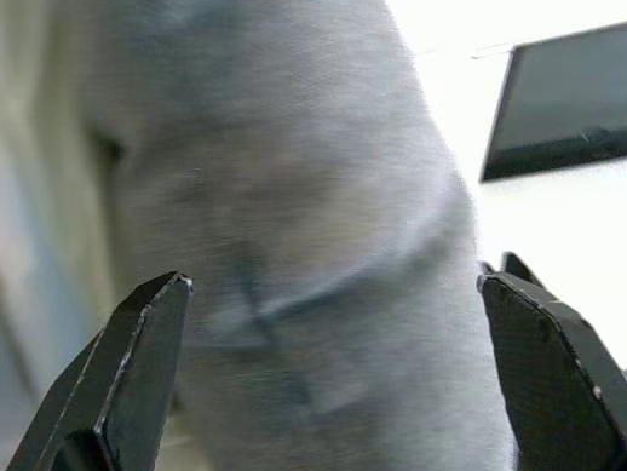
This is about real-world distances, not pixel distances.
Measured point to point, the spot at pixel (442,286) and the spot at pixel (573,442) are 44 mm apart.
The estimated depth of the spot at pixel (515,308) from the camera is 97 mm.
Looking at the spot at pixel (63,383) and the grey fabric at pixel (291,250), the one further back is the grey fabric at pixel (291,250).
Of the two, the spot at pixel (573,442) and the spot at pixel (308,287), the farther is the spot at pixel (308,287).
